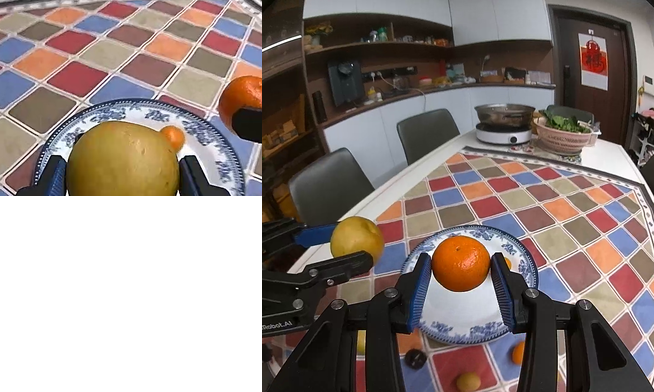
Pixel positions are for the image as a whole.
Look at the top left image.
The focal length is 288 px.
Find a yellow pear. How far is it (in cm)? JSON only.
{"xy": [122, 178], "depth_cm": 9.7}
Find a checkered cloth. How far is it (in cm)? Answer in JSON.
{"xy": [107, 52], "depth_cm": 46.4}
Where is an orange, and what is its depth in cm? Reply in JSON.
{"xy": [249, 97], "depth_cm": 14.5}
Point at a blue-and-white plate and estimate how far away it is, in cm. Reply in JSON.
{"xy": [212, 146], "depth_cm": 31.1}
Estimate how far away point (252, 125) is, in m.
0.13
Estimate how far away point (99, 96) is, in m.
0.38
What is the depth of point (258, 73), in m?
0.44
